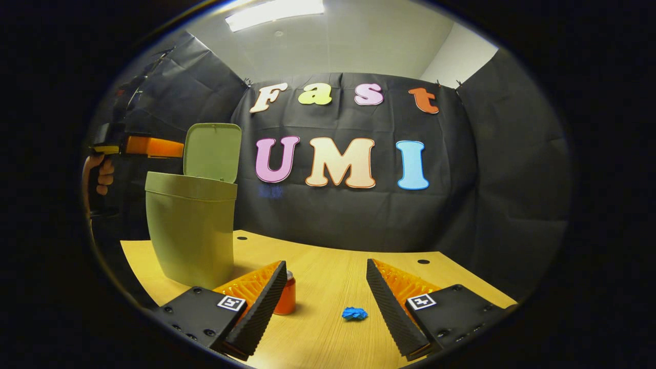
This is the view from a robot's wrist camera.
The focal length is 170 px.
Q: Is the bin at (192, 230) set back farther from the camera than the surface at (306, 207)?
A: no
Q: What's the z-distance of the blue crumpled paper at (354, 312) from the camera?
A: roughly 25.9 centimeters
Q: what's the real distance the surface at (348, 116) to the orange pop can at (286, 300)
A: roughly 96.1 centimeters
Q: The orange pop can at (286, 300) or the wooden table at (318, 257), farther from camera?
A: the wooden table
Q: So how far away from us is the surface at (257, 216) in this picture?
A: roughly 90.1 centimeters
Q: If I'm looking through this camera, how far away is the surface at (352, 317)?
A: roughly 25.5 centimeters
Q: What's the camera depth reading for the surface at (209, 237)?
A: roughly 26.1 centimeters
